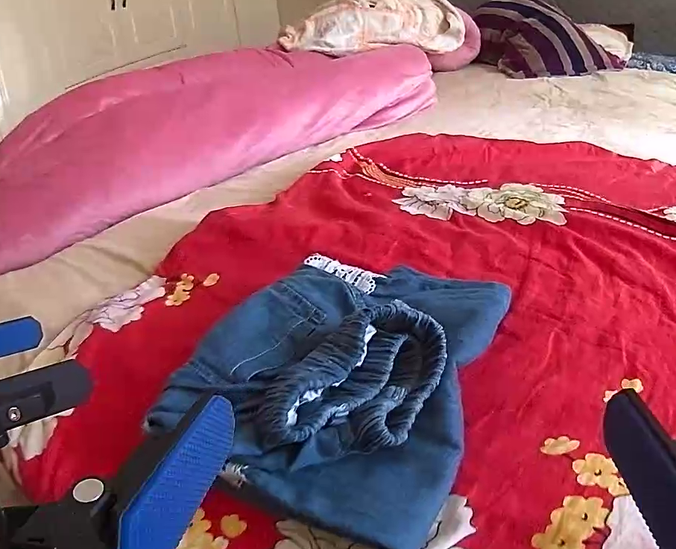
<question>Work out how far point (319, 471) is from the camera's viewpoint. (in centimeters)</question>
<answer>Roughly 23.7cm.</answer>
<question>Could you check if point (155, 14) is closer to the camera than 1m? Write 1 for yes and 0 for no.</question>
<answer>0</answer>
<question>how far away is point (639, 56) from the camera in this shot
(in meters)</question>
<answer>About 1.365m from the camera.</answer>
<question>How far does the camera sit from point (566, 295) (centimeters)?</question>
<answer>Maybe 34.3cm.</answer>
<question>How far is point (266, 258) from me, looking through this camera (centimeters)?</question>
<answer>The camera is 47.0cm from point (266, 258).</answer>
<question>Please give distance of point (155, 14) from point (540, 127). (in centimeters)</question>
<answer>roughly 224.2cm</answer>
